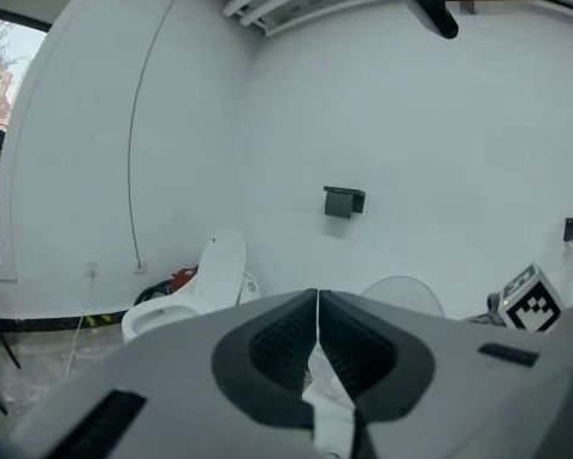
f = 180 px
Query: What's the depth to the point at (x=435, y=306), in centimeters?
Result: 41.7 cm
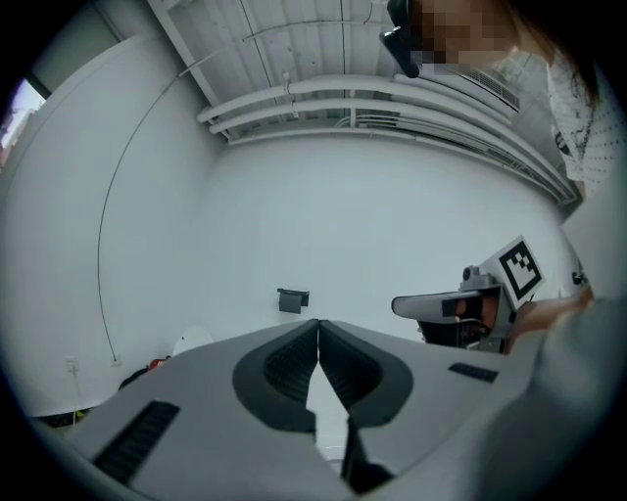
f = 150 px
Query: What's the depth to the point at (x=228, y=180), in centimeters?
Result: 123.1 cm
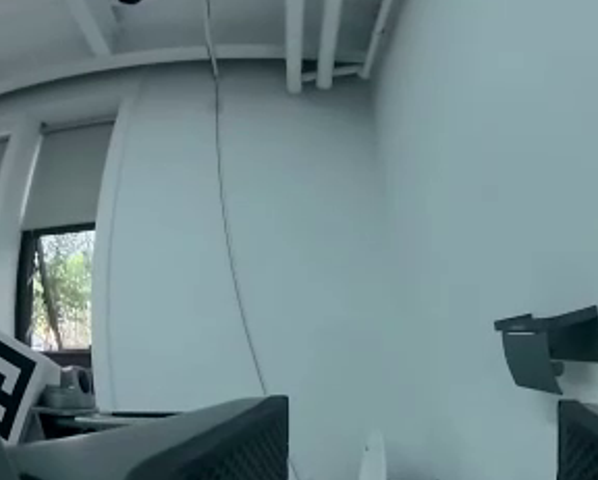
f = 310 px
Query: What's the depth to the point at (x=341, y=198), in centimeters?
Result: 163.8 cm
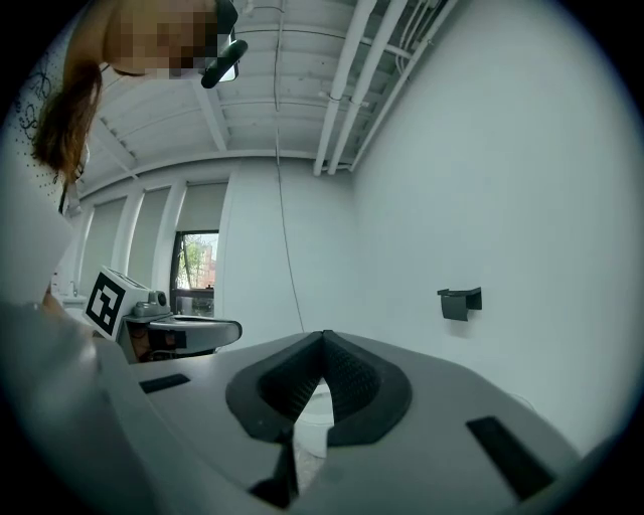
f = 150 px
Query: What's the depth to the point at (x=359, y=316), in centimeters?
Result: 147.7 cm
